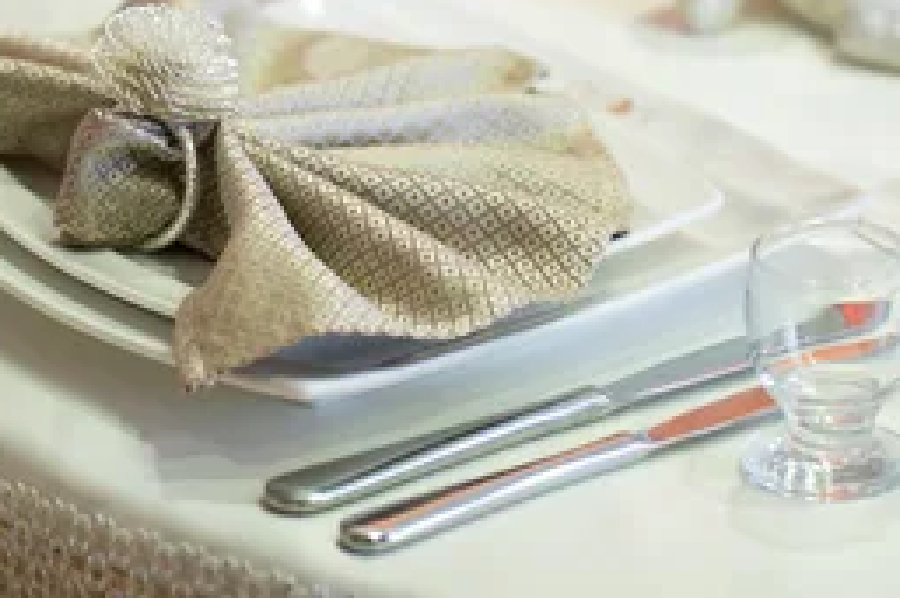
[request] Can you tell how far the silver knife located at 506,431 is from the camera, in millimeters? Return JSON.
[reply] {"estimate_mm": 1060}
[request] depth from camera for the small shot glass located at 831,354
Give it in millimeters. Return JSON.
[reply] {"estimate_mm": 1045}
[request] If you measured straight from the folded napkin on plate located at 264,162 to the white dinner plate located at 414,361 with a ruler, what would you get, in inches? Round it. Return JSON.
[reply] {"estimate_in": 3}
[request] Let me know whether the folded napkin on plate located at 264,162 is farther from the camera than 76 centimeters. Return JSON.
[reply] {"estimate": true}
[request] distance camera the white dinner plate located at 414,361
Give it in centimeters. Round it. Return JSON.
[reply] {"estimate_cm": 107}
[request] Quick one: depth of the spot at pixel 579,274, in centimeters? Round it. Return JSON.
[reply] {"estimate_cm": 109}
